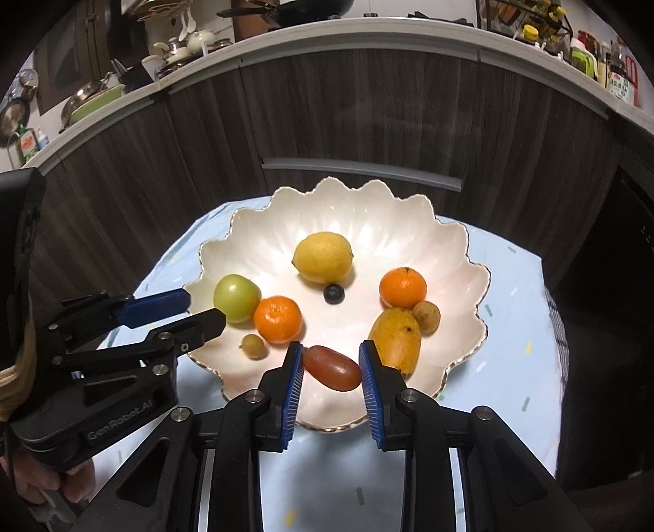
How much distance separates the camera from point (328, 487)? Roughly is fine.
around 15 cm

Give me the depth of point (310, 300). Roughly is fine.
around 27 cm

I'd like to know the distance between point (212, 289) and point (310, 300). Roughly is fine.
around 10 cm

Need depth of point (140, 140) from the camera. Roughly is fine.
around 57 cm

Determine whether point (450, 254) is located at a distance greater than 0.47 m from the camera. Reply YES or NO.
NO

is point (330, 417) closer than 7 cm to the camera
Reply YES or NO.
NO

